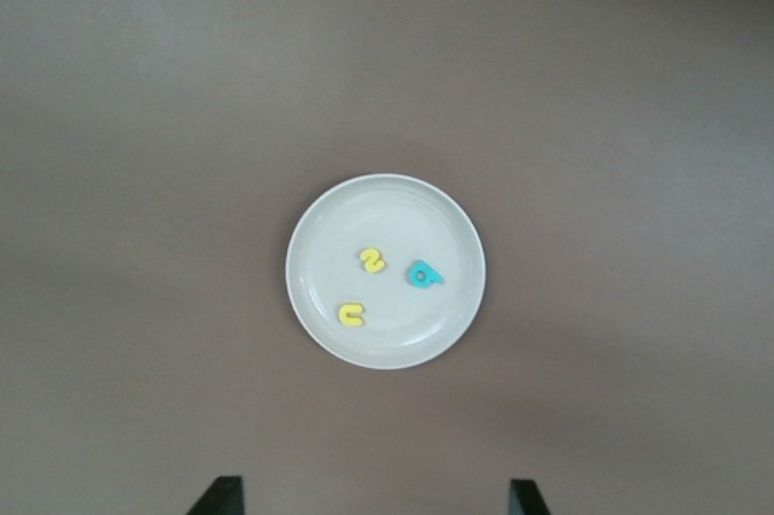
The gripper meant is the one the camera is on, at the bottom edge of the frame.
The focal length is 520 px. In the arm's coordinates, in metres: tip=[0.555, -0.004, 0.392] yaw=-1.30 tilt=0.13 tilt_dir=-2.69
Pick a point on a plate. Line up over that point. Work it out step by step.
Plate: pixel (386, 263)
Spot straight below the gripper: (391, 275)
Offset right in the image ~ -0.005 m
Offset up in the image ~ 0.013 m
Image right, in the arm's axes = (cos(yaw), sin(yaw)) = (cos(-1.30), sin(-1.30)) = (0.267, -0.964)
Image up, in the arm's axes = (-sin(yaw), cos(yaw)) = (0.964, 0.267)
Move = offset right * image right + offset up * image up = -0.005 * (0.267, -0.964) + 0.013 * (0.964, 0.267) = (0.011, 0.008) m
Target = tip + move = (0.555, -0.004) + (0.011, 0.008) = (0.566, 0.004) m
Length of the move = sqrt(0.011**2 + 0.008**2) = 0.014 m
Already lined up (within 0.02 m)? 0.014 < 0.02, so yes
